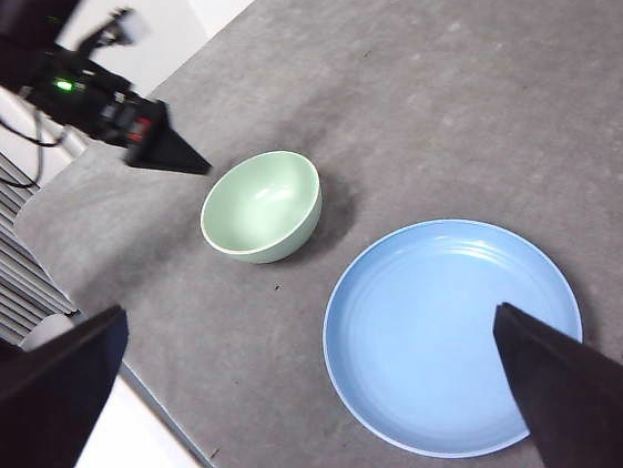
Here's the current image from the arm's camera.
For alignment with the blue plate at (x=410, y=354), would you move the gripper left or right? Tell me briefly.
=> Right, I think.
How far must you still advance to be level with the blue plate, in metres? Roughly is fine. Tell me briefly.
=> Approx. 0.23 m.
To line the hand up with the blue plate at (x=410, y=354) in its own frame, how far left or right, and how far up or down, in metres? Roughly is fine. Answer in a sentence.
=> You'd move 0.08 m right and 0.19 m down.
